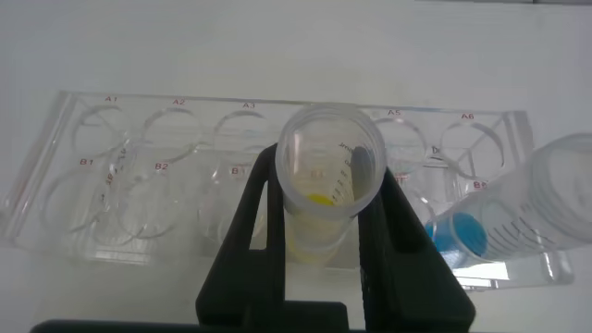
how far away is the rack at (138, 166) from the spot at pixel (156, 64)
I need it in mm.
98 millimetres

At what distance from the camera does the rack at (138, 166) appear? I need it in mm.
213 millimetres

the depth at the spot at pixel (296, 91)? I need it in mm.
243 millimetres

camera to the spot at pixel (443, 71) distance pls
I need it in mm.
249 millimetres

